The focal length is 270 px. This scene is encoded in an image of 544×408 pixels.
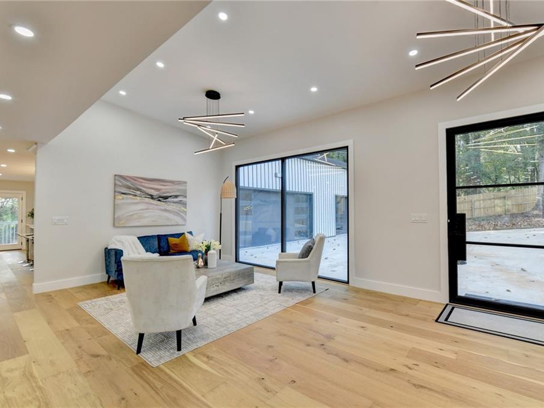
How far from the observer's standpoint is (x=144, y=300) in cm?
239

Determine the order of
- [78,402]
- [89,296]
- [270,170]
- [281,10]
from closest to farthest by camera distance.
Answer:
1. [78,402]
2. [281,10]
3. [89,296]
4. [270,170]

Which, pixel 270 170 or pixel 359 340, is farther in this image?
pixel 270 170

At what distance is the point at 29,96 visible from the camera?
8.75ft

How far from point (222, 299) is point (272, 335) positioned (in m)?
1.32

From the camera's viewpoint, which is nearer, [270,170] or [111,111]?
[111,111]

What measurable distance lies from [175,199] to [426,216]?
497 cm

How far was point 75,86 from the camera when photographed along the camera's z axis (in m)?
2.46

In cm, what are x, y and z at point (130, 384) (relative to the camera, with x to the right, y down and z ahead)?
(-110, 141, 203)

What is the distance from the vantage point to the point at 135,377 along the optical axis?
2.12 metres

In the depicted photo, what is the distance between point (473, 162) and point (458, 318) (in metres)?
2.14

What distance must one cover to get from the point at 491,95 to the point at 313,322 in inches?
150

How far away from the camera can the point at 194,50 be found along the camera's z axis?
10.4ft

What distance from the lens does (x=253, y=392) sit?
6.50 feet

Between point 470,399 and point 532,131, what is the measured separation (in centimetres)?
335

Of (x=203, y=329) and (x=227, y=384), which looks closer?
(x=227, y=384)

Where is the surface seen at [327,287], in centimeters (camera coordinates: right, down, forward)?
(95, 146, 465)

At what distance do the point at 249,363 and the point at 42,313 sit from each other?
9.96 ft

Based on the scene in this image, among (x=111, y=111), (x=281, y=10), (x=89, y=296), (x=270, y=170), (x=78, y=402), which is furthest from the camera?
(x=270, y=170)

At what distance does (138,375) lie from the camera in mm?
2141

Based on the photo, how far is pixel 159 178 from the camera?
19.0 ft

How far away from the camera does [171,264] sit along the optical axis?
2.38m

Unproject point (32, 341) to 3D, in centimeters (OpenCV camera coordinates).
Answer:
(-248, 142, 267)
